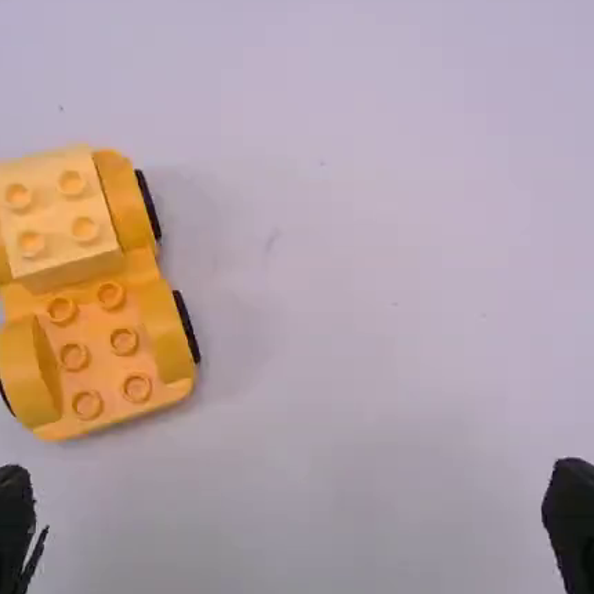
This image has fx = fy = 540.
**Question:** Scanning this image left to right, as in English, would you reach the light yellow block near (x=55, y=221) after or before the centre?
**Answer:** before

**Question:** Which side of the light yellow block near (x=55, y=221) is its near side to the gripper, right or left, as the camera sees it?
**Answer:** right

